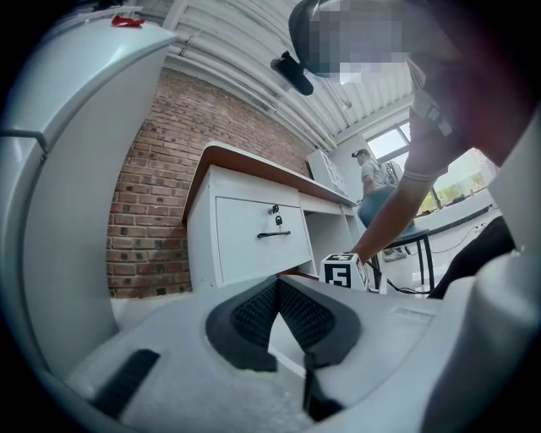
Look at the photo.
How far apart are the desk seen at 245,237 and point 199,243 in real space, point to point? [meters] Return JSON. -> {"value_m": 0.14}
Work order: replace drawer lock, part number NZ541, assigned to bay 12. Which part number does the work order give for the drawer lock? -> The part number is NZ541.
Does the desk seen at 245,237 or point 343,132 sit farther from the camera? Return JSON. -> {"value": "point 343,132"}
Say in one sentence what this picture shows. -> A fisheye view from just behind a black gripper shows a white desk with a drawer, a brick wall and a person leaning in from the right.
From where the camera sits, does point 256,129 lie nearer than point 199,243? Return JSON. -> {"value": false}
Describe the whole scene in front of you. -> You are in a bright room with a white slatted ceiling, and your black gripper fingers are at the bottom of the view. Ahead is a white desk with a brown-edged top and a drawer, in front of a brick wall. On the right, a person with a blurred face reaches down near a cube with black-and-white markers, and another person is by the windows in the background.
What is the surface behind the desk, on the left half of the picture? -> A brick wall.
